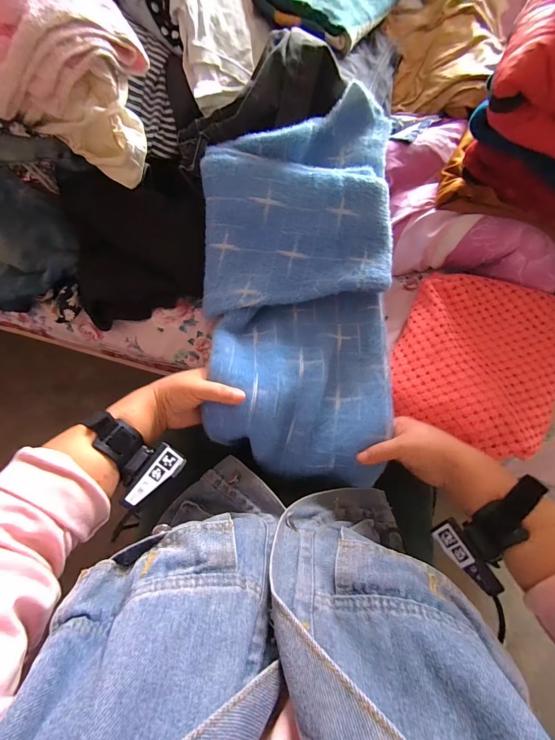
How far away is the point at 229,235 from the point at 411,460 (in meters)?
0.36

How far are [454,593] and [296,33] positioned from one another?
25.47 inches

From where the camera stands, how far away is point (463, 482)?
0.31 meters

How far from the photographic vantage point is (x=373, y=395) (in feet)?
1.27

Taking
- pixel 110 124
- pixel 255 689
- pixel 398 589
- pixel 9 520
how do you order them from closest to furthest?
pixel 255 689 → pixel 398 589 → pixel 9 520 → pixel 110 124

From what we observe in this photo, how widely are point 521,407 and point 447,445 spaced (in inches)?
5.08

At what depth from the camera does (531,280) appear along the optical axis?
1.388 feet

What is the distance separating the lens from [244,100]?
0.39 m

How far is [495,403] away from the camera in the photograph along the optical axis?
1.204ft

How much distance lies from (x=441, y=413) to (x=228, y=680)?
0.33 m

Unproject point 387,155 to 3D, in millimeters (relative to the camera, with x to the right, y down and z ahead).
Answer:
(163, -318, 458)

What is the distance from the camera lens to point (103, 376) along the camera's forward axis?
102.4cm

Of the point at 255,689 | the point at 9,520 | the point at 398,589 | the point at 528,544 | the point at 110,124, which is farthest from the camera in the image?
the point at 110,124

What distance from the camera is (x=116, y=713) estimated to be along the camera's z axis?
13.6cm

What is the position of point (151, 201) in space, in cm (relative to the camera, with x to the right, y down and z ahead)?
(-18.4, -24.6, 45.2)

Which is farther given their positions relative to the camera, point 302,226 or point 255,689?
point 302,226

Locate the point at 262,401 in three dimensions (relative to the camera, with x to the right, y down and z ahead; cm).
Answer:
(-1.7, 3.6, 36.0)

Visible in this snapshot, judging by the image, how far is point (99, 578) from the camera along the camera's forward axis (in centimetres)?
23.1

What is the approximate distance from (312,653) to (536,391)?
1.303 feet

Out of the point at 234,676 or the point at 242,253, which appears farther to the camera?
the point at 242,253

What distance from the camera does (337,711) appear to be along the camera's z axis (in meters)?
0.14

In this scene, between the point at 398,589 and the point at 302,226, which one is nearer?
the point at 398,589

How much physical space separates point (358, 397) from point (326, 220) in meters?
0.23
